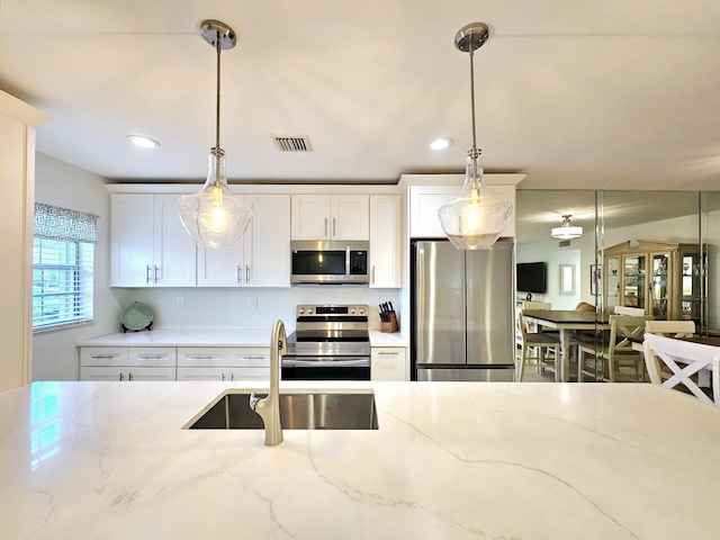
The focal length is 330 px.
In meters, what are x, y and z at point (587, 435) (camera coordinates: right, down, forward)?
(0.70, 0.51, 1.00)

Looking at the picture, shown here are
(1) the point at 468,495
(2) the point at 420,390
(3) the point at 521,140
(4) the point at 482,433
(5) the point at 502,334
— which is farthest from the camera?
(5) the point at 502,334

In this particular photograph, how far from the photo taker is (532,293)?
12.7ft

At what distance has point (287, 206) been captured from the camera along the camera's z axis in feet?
9.75

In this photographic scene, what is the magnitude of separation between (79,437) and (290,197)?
2329 millimetres

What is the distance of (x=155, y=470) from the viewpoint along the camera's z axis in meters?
0.81

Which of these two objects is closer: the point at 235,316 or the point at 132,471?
the point at 132,471

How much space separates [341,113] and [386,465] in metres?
1.63

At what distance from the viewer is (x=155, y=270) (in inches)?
117

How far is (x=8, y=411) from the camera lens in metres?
1.15

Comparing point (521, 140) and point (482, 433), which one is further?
point (521, 140)

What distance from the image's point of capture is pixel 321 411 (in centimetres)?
139

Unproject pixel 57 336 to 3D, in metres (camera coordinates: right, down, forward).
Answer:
(-2.29, 0.51, 2.47)

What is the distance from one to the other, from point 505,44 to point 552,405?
1.38 m

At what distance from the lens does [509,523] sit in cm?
66

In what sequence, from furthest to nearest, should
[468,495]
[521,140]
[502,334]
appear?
[502,334] → [521,140] → [468,495]

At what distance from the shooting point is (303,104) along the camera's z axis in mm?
1657

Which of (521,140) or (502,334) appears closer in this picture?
(521,140)

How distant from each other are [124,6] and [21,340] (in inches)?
60.2

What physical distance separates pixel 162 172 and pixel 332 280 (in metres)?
1.73

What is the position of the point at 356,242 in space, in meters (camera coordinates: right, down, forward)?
(-0.04, -0.25, 2.95)

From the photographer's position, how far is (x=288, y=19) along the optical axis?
1.12 meters

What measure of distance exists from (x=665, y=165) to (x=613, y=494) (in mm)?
2898
